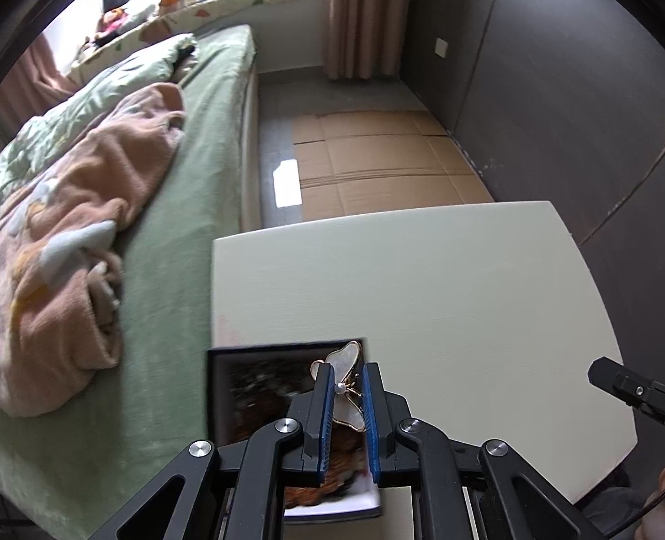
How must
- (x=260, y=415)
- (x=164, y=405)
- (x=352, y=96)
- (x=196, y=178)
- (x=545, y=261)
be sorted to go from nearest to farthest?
(x=260, y=415), (x=164, y=405), (x=545, y=261), (x=196, y=178), (x=352, y=96)

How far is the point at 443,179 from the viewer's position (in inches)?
37.75

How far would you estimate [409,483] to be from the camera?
61 millimetres

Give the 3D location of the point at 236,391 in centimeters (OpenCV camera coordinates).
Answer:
(-7.1, 8.7, 18.3)

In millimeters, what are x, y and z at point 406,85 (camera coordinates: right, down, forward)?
(421, -1127, 1388)

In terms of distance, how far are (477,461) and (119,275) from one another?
1.144 ft

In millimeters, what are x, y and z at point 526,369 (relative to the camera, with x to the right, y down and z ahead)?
(184, 90, 208)

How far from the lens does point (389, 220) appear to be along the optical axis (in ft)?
0.958

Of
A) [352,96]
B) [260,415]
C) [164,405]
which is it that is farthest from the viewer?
[352,96]

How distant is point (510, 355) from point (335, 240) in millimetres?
205

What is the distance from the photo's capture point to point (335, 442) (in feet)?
0.557

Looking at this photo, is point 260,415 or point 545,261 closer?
point 260,415

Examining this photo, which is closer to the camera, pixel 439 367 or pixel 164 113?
pixel 439 367

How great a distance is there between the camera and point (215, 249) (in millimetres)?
277

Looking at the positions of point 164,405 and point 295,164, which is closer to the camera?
point 164,405

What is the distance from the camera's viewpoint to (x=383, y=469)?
0.062 m

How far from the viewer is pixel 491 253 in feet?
0.888

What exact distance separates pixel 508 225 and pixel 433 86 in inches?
47.81

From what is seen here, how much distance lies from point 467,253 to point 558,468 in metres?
0.250

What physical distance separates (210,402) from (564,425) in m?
0.316

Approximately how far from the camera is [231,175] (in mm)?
435

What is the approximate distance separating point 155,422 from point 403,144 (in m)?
1.185

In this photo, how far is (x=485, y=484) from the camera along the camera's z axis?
5.3cm
